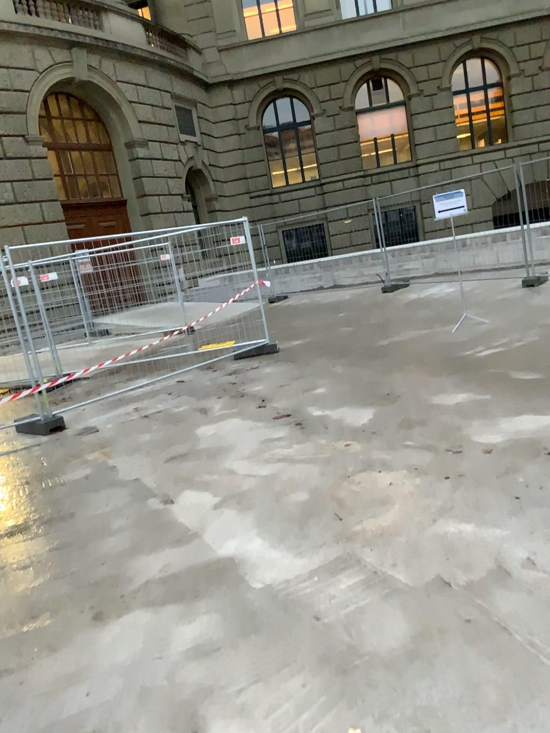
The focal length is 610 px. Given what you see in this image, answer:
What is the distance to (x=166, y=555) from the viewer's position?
3.15 m

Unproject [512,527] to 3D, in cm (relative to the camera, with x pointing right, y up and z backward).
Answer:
(110, -77, -280)

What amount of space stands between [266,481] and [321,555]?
1112 mm

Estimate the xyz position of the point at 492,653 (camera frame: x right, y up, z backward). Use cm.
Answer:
(73, -98, -203)

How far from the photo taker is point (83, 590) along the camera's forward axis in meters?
2.95

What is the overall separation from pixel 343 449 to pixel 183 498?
3.85 feet

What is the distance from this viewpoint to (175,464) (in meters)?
4.58

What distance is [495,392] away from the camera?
4.96 metres

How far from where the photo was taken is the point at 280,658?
219cm

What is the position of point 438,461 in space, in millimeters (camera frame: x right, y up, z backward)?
(1020, -636, -3768)

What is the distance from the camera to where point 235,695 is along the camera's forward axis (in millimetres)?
2035

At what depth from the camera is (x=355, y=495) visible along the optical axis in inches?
138

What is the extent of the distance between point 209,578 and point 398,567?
87 centimetres

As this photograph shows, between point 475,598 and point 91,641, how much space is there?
1553mm

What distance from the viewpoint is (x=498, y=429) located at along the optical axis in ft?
13.4

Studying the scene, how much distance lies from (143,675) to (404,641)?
95 cm

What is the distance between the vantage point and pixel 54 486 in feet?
14.9
